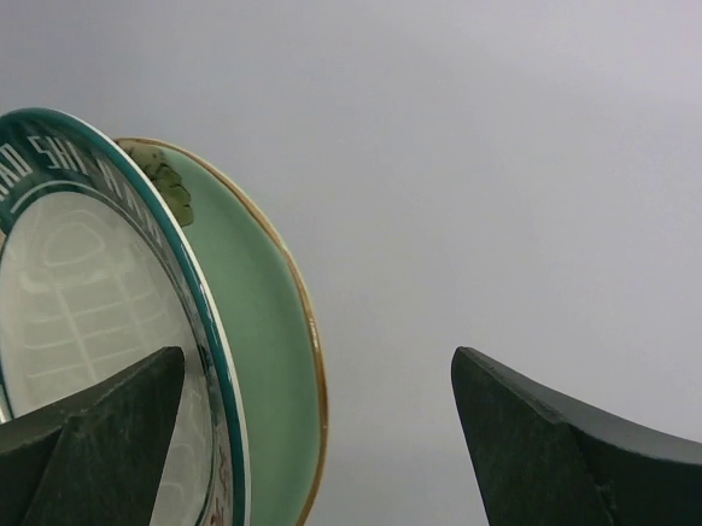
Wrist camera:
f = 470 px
If arms enter from the left and right edges of the photo and the nearer arm always does the grasp, should the right arm take the teal-rimmed white plate at (70, 262)?
=> no
Which way should the camera pan to push the teal-rimmed white plate at (70, 262) further from the centre of the view, left or right?
=> right
